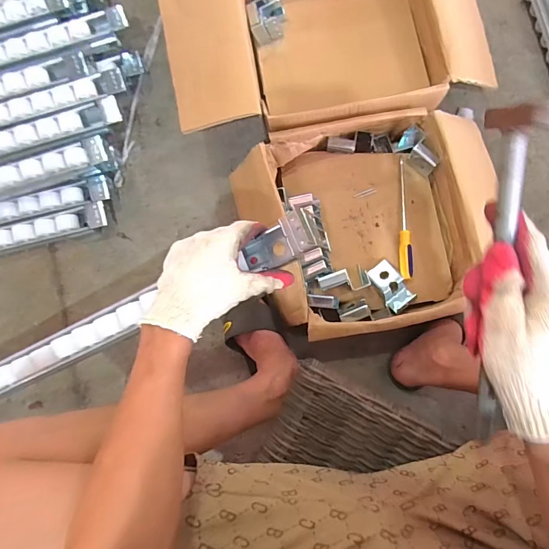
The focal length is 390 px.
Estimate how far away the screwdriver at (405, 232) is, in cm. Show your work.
Opposite edges: (403, 159), (403, 278)
True size parallel to the image plane ≈ 20.7 cm
Apparent size = 278 - 159 = 119 px
Distance from the camera = focal length * true size / apparent size = 390 * 20.7 / 119 = 67.8 cm
